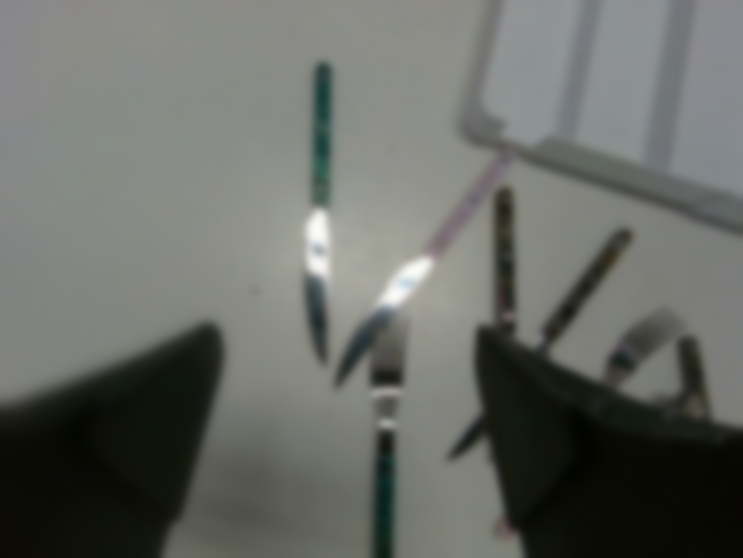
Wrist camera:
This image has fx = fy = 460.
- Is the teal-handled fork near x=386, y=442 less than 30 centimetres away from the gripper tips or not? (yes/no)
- yes
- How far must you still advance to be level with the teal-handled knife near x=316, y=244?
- 15.8 centimetres
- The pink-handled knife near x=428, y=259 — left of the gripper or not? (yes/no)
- no
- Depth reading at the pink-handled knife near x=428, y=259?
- 35.2 centimetres
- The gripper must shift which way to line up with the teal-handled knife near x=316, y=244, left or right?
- left
